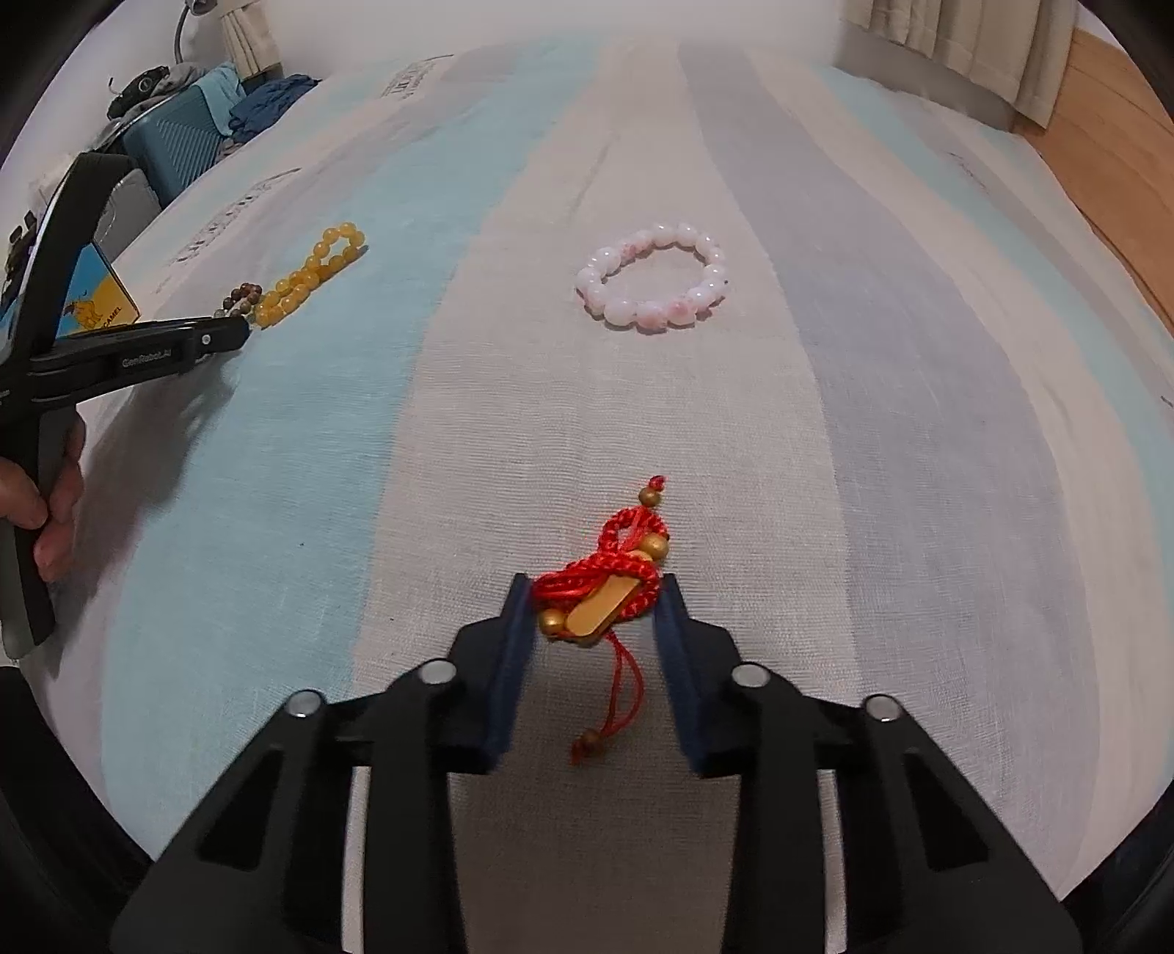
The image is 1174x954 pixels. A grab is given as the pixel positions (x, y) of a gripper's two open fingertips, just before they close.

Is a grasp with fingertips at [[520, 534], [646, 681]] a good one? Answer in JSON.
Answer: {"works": true}

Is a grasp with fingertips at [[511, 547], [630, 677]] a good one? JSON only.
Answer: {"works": true}

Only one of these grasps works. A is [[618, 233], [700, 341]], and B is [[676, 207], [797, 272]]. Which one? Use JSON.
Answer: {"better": "A", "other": "misses"}

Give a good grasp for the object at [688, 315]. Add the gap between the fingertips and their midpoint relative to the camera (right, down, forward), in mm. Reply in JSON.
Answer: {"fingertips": [[591, 245], [737, 318]], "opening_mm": 81, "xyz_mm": [27, -89, 186]}

